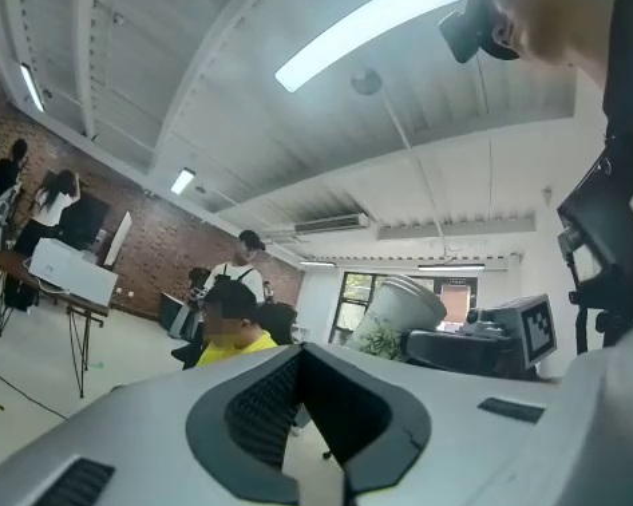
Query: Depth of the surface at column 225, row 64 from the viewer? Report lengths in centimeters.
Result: 127.5
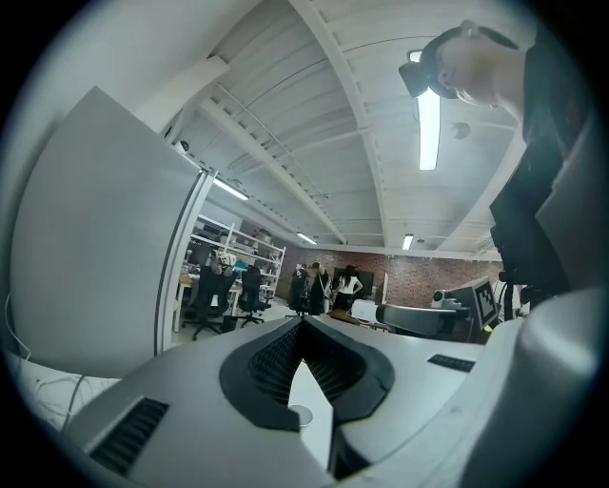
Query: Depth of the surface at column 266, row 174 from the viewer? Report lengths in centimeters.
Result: 262.2
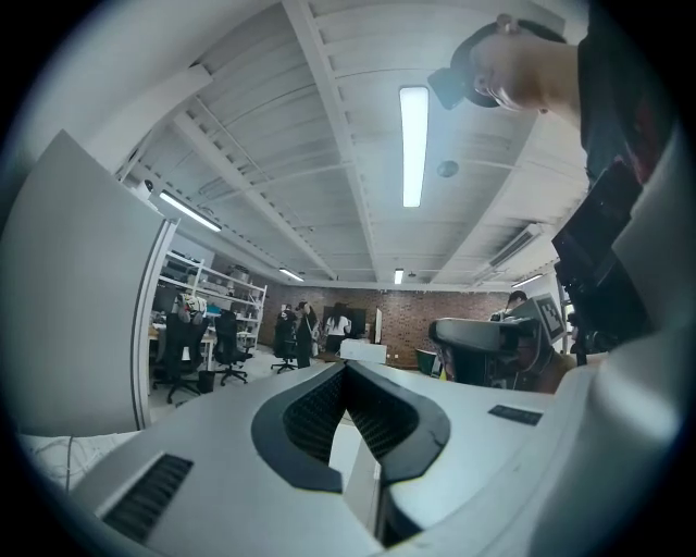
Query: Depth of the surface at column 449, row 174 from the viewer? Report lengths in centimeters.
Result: 119.3
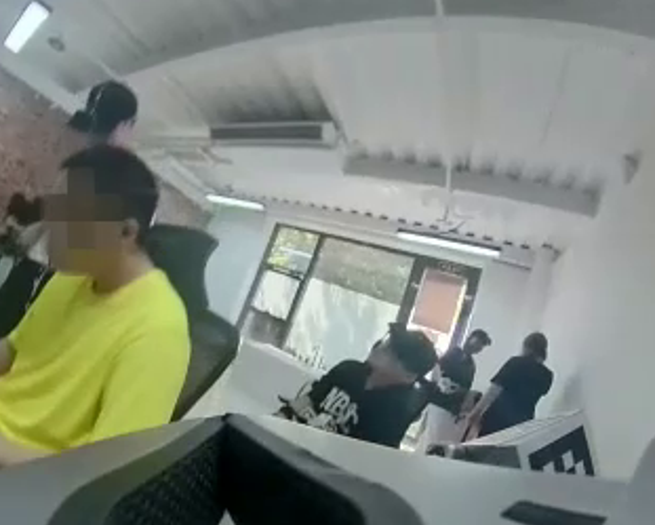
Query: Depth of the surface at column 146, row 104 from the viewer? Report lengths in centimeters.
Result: 335.6
